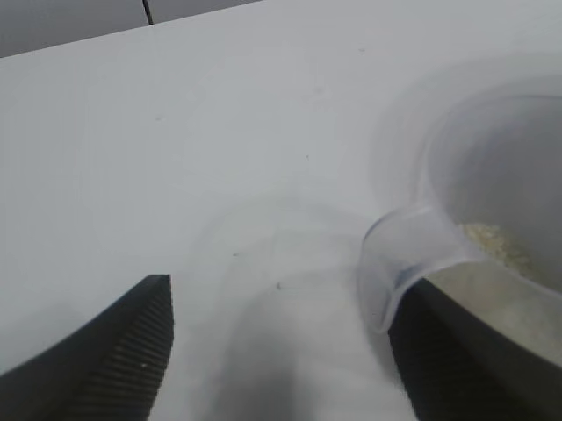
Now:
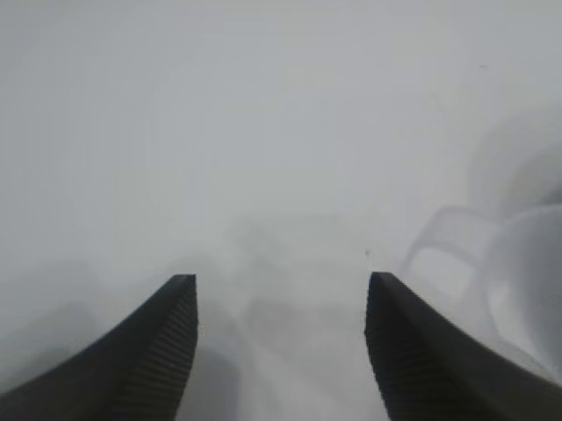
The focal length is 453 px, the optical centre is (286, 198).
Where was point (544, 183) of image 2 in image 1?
[458, 153]
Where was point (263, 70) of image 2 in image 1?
[137, 103]
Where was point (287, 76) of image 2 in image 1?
[165, 103]
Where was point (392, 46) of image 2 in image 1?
[272, 46]
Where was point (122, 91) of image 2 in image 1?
out of view
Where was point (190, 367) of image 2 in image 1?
on the gripper
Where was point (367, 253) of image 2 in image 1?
[293, 281]
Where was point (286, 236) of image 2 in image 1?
[196, 288]
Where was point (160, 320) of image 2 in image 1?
on the gripper
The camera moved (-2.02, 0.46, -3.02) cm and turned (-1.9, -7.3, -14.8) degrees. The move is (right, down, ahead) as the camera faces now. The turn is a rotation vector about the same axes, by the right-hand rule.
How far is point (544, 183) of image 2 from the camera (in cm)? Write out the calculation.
Same point in image 1: (458, 153)
Lens distortion: small
With the camera's turn undone = (458, 153) rotated by (1.9, 7.3, 14.8) degrees = (536, 191)
Disparity in x = 536 - 544 = -8 px, too small to triangulate
Depth by eye ≈ 24.6 cm
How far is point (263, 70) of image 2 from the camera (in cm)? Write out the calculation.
Same point in image 1: (137, 103)
Lens distortion: small
With the camera's turn undone = (137, 103) rotated by (1.9, 7.3, 14.8) degrees = (227, 63)
Disparity in x = 227 - 263 = -36 px
Pixels from centre = 227 - 286 = -59 px
Depth = (focal length · move right - pixels from centre · move ahead) / disparity = (453 · (-2.02) - (-59) · (-3.02)) / (-36) = (-915.06 - 178.18) / (-36) = -1093.24 / (-36) = 30.4 cm
